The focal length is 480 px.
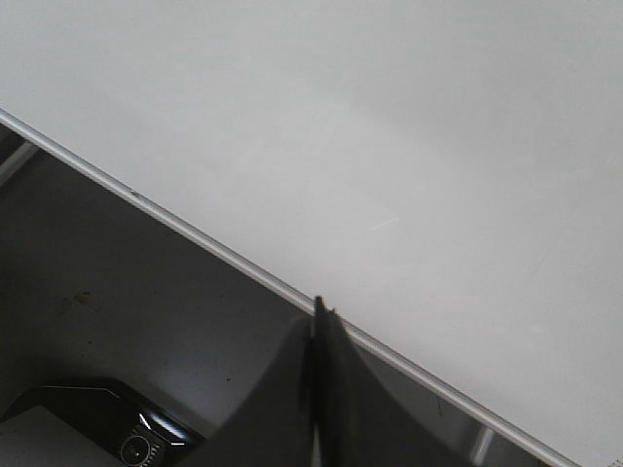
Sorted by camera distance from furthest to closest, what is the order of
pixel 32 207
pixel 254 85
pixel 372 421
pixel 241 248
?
pixel 32 207, pixel 241 248, pixel 254 85, pixel 372 421

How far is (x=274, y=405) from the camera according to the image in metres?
0.07

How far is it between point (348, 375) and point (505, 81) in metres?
0.28

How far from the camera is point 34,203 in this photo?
1.20 metres

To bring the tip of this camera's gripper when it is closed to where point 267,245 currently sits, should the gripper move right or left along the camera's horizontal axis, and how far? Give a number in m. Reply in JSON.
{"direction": "left", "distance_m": 0.043}

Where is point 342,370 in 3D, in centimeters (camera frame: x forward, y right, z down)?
(8.6, 0.6, 2.6)

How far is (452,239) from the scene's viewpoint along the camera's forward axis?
14.75 inches

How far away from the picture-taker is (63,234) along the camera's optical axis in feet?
3.87

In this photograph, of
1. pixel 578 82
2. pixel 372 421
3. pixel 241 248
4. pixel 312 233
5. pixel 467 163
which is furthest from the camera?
pixel 241 248

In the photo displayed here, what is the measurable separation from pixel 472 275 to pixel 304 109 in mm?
187

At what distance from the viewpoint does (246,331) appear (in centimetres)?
113.2

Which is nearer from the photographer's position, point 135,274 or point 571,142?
point 571,142

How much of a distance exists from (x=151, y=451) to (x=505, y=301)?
732 mm

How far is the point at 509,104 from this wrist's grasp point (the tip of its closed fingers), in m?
0.26

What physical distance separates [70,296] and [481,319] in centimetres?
101.1

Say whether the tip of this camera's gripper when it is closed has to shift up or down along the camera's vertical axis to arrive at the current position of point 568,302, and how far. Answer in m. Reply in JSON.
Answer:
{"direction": "down", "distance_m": 0.027}

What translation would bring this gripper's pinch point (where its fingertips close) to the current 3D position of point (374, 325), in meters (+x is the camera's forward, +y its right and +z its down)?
(0.332, 0.059, 0.065)

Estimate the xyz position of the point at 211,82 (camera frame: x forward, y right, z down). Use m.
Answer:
(0.400, -0.080, -0.116)

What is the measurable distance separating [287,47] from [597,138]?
0.22 meters

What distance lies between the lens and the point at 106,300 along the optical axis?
1.13 meters

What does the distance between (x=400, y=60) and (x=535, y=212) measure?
142 mm

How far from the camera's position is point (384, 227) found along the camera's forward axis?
0.40 meters

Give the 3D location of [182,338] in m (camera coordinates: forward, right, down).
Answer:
(1.113, -0.291, 0.268)

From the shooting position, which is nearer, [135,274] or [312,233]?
[312,233]

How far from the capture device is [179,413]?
104.7 cm

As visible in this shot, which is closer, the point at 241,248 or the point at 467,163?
the point at 467,163

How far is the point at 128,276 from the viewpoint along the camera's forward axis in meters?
1.16
